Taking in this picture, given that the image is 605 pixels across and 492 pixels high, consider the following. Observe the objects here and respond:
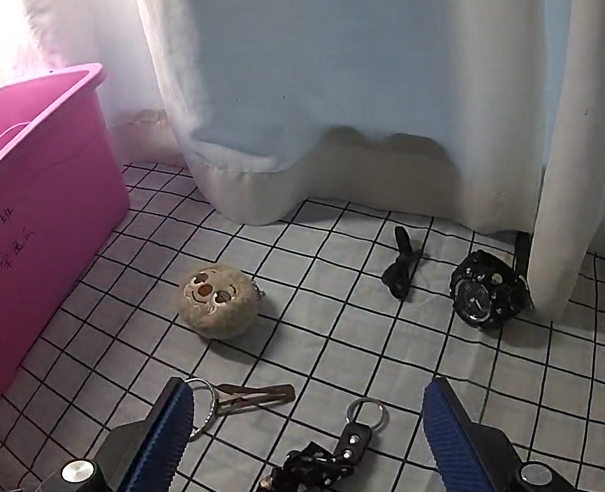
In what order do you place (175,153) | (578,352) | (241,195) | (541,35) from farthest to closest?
(175,153) > (241,195) > (578,352) > (541,35)

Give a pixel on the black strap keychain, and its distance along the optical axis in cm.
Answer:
(321, 457), 27.1 cm

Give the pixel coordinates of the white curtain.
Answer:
(376, 19)

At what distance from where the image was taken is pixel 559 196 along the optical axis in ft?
0.87

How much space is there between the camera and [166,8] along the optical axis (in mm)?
307

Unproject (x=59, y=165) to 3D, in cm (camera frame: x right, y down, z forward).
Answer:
(-23.8, -8.4, 37.0)

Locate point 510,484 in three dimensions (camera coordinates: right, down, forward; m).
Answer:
(0.041, 0.045, 0.067)

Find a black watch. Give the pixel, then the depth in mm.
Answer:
(483, 292), 330 mm

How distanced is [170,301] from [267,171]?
159mm

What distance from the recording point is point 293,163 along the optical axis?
0.43 metres

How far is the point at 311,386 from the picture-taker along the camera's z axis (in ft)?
1.09

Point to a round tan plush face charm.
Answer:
(220, 301)

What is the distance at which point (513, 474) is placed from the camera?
0.07m

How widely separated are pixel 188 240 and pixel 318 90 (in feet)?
0.69

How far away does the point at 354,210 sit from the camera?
465 millimetres

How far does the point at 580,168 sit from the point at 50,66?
547mm

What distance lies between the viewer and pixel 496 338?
1.115ft

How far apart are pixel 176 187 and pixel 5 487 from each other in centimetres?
40.1

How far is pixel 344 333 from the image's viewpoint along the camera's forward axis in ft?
1.19

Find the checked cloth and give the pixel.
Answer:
(446, 368)

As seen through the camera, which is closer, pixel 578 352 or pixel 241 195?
pixel 578 352

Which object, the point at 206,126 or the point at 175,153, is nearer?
the point at 206,126
